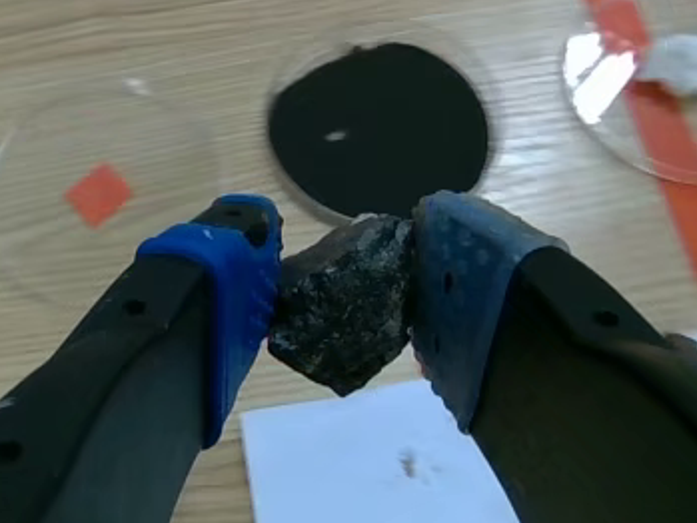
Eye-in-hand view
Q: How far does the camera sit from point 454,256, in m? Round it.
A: 0.13 m
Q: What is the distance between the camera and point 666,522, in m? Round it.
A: 0.09 m
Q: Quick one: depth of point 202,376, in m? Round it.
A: 0.12 m
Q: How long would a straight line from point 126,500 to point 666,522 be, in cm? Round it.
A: 6 cm
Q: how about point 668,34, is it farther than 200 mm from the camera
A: yep
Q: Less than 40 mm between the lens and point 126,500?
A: nope
